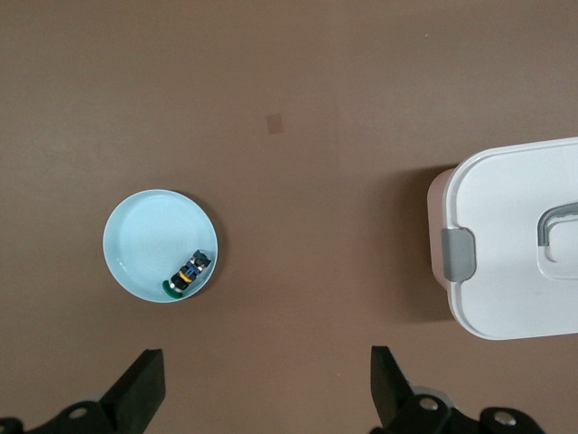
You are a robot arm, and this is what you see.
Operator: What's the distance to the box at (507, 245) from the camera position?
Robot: 16.3 inches
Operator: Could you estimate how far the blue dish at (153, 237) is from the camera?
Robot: 22.7 inches
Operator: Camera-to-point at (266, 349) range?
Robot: 23.6 inches
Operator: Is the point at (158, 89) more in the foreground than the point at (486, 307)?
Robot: No
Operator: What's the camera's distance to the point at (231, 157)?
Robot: 22.0 inches
